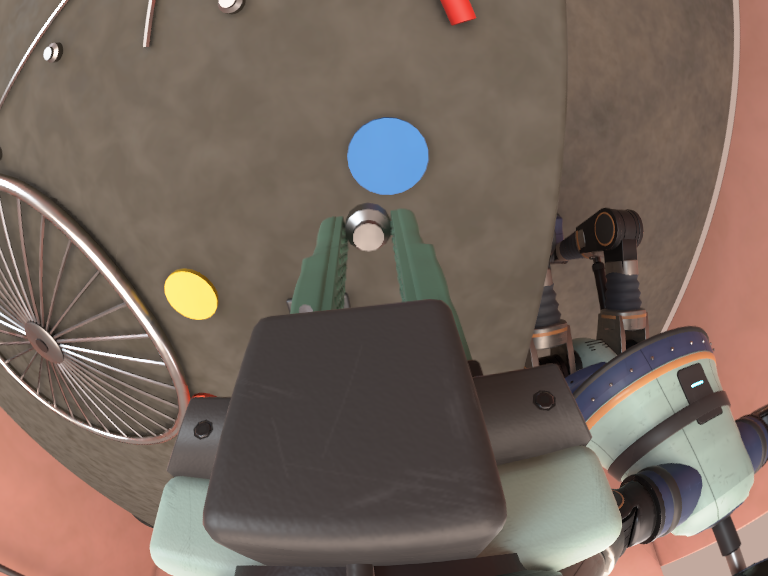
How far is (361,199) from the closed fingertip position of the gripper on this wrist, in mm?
150

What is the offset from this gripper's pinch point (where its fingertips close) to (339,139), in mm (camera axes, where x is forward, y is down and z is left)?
(106, -98, 31)

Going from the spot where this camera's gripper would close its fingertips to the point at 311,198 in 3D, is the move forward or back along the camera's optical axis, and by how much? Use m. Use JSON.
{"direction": "forward", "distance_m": 0.137}

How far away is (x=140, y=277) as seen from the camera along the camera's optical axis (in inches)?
13.33

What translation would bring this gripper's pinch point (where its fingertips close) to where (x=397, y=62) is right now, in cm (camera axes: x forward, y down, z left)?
(6.9, -15.3, -1.8)

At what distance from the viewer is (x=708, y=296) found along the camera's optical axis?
1234 millimetres

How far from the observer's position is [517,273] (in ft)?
1.194

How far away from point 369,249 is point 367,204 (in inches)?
0.84

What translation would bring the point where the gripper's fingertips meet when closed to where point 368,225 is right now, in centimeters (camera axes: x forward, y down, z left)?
(-1.7, 0.2, -0.1)

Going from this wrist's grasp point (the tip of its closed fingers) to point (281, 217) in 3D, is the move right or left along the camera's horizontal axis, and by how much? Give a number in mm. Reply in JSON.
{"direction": "left", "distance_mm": 90}

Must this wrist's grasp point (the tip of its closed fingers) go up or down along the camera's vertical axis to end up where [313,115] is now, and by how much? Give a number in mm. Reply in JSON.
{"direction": "up", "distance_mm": 115}

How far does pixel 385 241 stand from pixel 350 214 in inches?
0.82

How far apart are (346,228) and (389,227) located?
2.0 cm

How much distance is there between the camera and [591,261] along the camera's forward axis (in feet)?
4.196

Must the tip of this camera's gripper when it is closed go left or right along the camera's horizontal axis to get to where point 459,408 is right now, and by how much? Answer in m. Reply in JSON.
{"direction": "right", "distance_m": 0.016}

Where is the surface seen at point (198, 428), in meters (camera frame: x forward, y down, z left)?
(0.058, 0.028, 0.038)

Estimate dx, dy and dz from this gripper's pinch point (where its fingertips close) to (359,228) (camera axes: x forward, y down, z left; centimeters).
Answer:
(-1.7, 0.3, 0.3)

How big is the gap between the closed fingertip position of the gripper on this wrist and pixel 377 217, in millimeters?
14

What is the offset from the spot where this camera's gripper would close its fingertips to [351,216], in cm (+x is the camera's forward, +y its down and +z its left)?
(-1.3, -0.3, 0.7)

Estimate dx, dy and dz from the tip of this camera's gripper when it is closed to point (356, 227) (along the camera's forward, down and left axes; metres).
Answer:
(-0.015, 0.002, 0.005)
